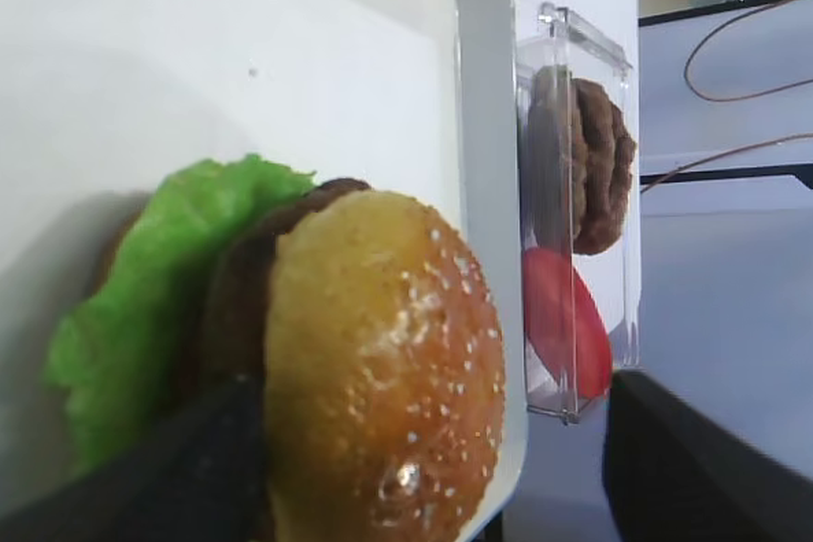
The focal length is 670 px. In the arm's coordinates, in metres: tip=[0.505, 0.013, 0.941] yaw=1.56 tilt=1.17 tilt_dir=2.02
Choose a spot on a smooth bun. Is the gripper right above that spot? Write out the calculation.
Smooth bun: at (383, 357)
Spot straight below the gripper: (434, 446)
Gap right in the picture ≈ -0.011 m
Gap up in the picture ≈ 0.017 m
Picture right, in the arm's axes = (cos(yaw), sin(yaw)) = (cos(1.56), sin(1.56)) = (0.011, 1.000)
Picture up, in the arm's axes = (-sin(yaw), cos(yaw)) = (-1.000, 0.011)
Move = gap right * picture right + gap up * picture up = -0.011 * (0.011, 1.000) + 0.017 * (-1.000, 0.011) = (-0.017, -0.011) m
Goal = tip + move = (0.505, 0.013) + (-0.017, -0.011) = (0.488, 0.002) m
Distance to move = sqrt((-0.017)^2 + (-0.011)^2) = 0.02025 m
Lined up (within 0.02 m)? 0.02025 >= 0.02, so no
